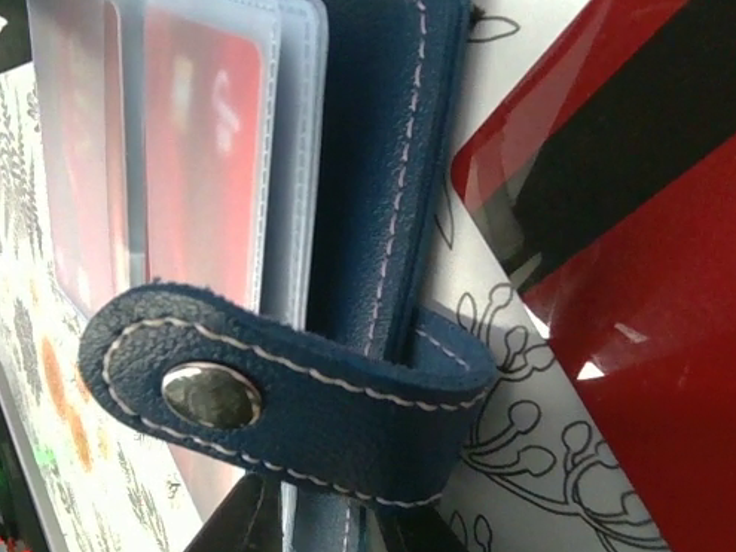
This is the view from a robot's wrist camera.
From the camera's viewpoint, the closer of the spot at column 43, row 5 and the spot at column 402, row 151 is the spot at column 402, row 151.
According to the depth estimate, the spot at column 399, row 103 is 0.073 metres from the camera.
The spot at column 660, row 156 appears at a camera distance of 0.057 metres.
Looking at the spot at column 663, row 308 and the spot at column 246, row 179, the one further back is the spot at column 246, row 179.
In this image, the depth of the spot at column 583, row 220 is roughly 0.064 metres.
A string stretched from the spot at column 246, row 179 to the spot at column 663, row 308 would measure 0.053 metres.
